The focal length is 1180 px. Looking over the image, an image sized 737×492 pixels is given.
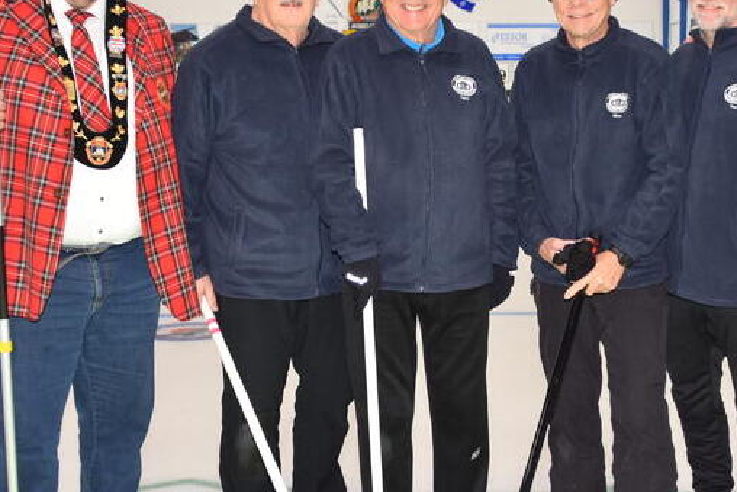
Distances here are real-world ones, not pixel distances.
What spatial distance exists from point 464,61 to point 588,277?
0.64 m

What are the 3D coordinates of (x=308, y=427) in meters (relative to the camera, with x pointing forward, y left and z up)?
(3.32, 0.17, -0.51)

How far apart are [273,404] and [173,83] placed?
869mm

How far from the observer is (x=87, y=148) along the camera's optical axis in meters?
2.82

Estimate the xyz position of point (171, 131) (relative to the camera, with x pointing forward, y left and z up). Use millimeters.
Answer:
(3014, 491, 287)

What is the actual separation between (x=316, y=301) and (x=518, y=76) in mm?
813

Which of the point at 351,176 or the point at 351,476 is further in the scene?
the point at 351,476

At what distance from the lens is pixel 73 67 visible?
283 centimetres

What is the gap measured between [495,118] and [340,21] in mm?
24904

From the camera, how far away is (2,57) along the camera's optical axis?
108 inches

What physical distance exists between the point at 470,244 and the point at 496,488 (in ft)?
3.87

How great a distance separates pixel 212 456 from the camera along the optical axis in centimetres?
424

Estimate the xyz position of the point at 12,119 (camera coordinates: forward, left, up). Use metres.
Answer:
(2.74, 0.80, 0.28)

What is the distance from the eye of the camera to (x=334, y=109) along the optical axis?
2926 millimetres

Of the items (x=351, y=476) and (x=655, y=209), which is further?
(x=351, y=476)

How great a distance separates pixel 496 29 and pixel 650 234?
83.4 ft

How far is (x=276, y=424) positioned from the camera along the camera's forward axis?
10.5 feet

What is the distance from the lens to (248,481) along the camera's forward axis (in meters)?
3.10

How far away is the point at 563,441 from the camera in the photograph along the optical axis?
3145 millimetres

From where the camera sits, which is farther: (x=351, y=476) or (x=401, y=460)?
(x=351, y=476)

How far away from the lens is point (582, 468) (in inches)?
124
